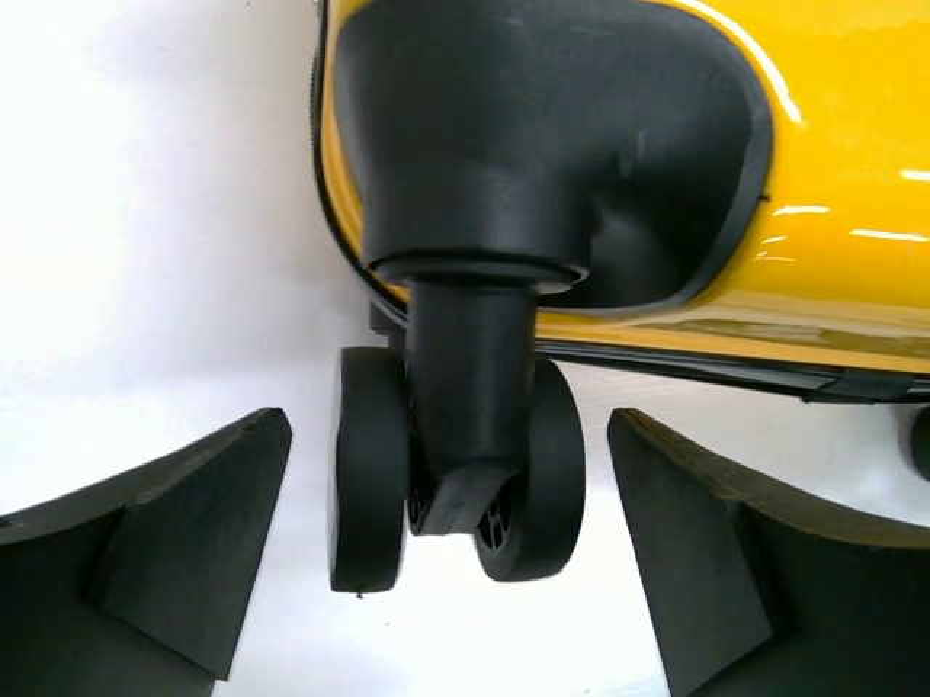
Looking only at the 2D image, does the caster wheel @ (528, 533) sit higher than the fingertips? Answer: No.
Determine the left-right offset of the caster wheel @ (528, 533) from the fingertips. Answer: With respect to the gripper tips, the lateral displacement of the caster wheel @ (528, 533) is 1.8 centimetres to the right.
